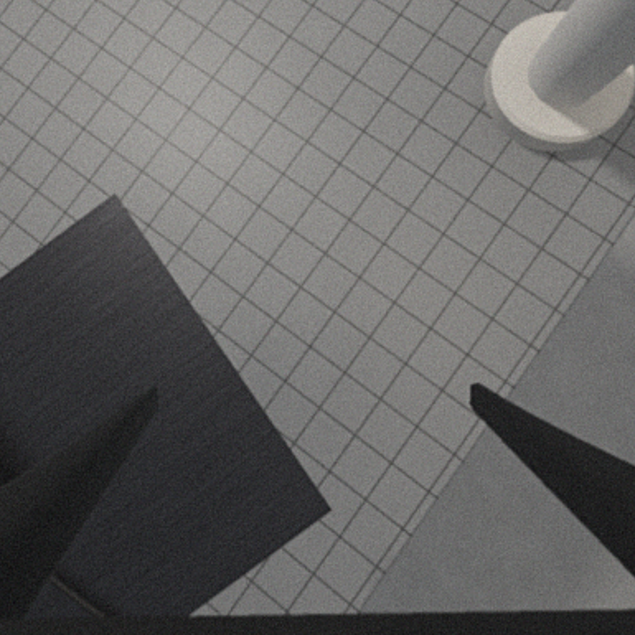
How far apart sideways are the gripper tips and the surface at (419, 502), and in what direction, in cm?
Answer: Centering the tool tip on the surface at (419, 502) calls for a sideways translation of 7.8 centimeters to the right.
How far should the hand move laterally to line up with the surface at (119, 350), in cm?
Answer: In the left-right direction, the surface at (119, 350) is displaced from the claw by 12.3 centimeters to the left.
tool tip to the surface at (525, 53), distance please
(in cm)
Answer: The Euclidean distance from the gripper fingertips to the surface at (525, 53) is 28.7 centimeters.
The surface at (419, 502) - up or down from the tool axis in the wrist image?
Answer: As shown by the wrist cam, the gripper reaches the surface at (419, 502) in aim by moving down.
